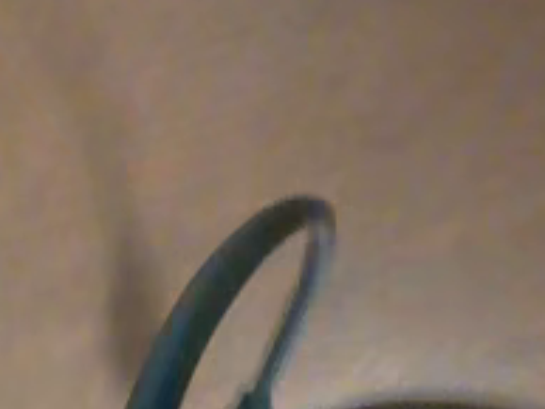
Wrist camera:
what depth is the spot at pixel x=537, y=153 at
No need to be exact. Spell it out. thirteen inches
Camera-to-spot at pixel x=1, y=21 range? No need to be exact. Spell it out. twelve inches
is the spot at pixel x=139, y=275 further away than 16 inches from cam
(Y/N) N
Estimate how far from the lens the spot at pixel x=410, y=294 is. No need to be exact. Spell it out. thirteen inches
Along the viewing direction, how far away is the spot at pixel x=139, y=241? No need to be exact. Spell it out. twelve inches
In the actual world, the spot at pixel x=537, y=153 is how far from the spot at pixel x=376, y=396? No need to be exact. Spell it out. four inches
